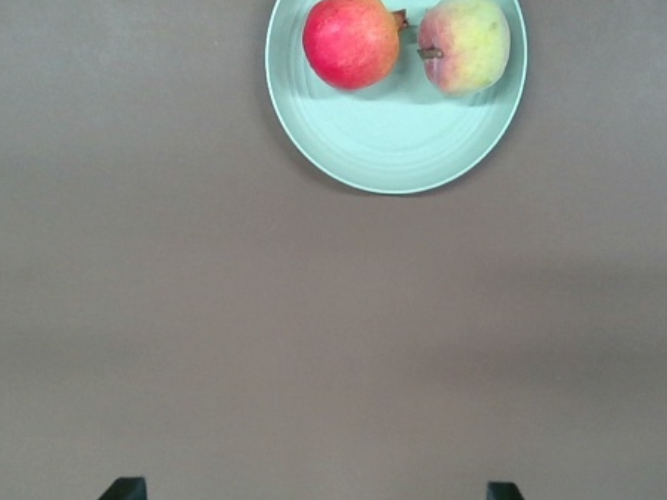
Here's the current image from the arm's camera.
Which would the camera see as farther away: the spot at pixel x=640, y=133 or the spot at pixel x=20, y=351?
the spot at pixel x=20, y=351

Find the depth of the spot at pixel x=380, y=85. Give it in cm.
52.6 centimeters

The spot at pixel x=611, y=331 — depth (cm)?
56.6 centimeters

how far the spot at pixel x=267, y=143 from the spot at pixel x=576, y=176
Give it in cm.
29.2 centimeters

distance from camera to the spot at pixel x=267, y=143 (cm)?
54.6 centimeters

